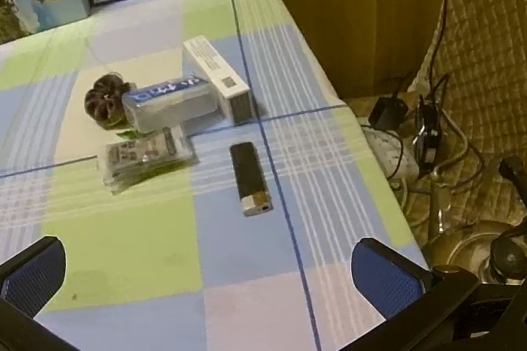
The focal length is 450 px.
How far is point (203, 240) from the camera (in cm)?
36.4
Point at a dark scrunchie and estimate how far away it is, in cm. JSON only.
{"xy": [104, 101], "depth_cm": 47.9}
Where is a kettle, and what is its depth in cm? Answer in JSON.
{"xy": [480, 247], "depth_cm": 45.6}
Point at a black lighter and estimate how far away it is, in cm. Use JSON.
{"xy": [250, 179], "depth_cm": 39.8}
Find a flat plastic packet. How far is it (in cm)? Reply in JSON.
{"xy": [145, 156], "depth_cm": 42.2}
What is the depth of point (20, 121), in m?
0.539
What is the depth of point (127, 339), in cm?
30.7
